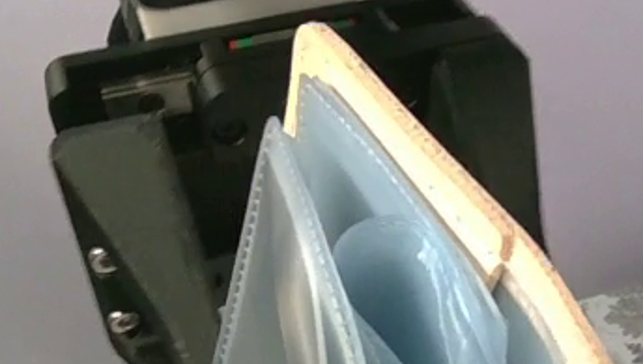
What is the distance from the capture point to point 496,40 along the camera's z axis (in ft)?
0.57

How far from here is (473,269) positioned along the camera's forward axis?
0.08 m

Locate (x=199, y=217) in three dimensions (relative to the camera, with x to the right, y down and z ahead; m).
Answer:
(-0.026, 0.008, 0.172)

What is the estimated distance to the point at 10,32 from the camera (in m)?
0.60

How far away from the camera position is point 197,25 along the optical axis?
0.590 ft

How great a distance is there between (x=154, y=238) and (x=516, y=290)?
0.09 m

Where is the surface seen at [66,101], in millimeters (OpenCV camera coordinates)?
(-55, -17, 171)

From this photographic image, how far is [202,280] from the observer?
0.474ft

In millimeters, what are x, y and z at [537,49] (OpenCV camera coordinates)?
(181, -111, 683)

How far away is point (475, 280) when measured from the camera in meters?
0.08

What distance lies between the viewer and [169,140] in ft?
0.52

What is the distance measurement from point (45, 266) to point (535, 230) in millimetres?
604

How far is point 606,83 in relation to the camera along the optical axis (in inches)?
27.94

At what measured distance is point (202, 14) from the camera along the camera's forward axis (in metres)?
0.18

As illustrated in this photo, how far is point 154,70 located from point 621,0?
59.1cm
